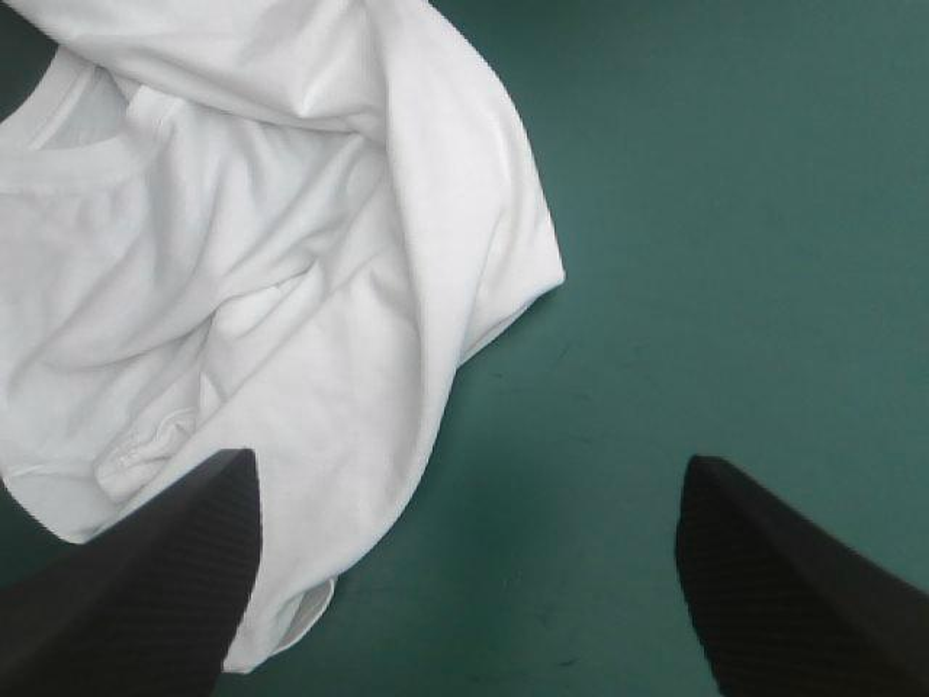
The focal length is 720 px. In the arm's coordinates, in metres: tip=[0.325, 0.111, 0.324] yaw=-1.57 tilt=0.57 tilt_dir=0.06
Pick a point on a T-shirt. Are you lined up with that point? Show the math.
T-shirt: at (276, 217)
Where the gripper would land: (479, 480)
Error right in the image ≈ -0.110 m
Error up in the image ≈ 0.136 m
Image right, in the arm's axes = (cos(yaw), sin(yaw)) = (cos(-1.57), sin(-1.57)) = (0.001, -1.000)
Image up, in the arm's axes = (-sin(yaw), cos(yaw)) = (1.000, 0.001)
Move = error right · image right + error up · image up = -0.110 · (0.001, -1.000) + 0.136 · (1.000, 0.001) = (0.136, 0.110) m
Target = tip + move = (0.325, 0.111) + (0.136, 0.110) = (0.461, 0.221) m
Distance to move = √(0.136² + 0.110²) = 0.175 m
Lined up (within 0.02 m)? 0.175 ≥ 0.02, so no
